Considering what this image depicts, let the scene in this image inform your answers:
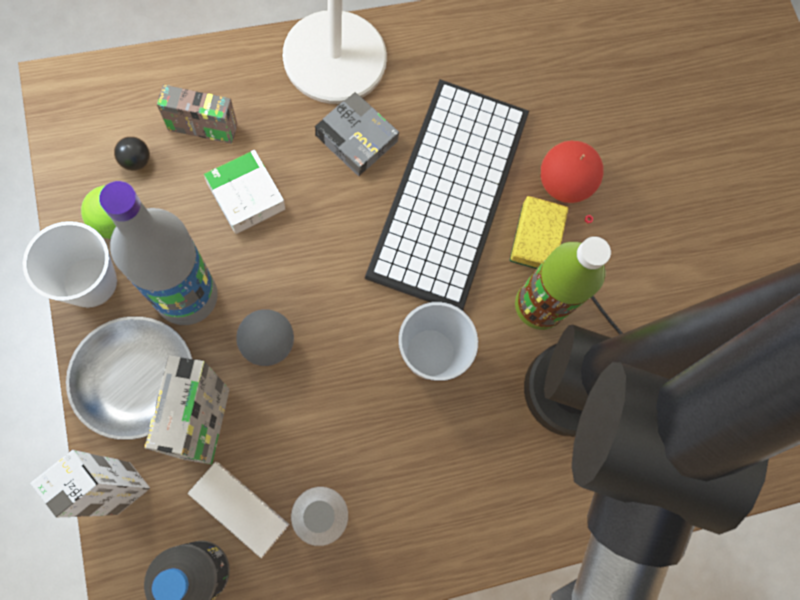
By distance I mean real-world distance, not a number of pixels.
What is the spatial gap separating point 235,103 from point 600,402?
686 mm

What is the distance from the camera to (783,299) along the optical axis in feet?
1.327

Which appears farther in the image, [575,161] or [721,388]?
[575,161]

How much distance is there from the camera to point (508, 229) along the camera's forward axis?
3.182 feet

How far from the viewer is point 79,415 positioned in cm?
83.5

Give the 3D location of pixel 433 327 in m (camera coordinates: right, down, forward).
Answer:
(0.041, 0.034, 0.912)

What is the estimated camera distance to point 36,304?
5.046 ft

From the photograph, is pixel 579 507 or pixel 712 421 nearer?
pixel 712 421

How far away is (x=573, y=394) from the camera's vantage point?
0.777 metres

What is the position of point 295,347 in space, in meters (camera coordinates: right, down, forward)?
(-0.128, 0.058, 0.904)

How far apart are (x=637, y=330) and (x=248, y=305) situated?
478mm

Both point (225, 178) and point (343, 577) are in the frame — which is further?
point (225, 178)

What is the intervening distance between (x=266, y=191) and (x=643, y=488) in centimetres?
61.7

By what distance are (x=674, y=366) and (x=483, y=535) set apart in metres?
0.400

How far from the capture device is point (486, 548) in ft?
2.824

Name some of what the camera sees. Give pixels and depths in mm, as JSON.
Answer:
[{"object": "bottle", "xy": [562, 283], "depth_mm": 788}, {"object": "ball", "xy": [131, 153], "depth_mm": 910}]

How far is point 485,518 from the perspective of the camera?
870 millimetres

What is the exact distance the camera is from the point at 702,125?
1.037m
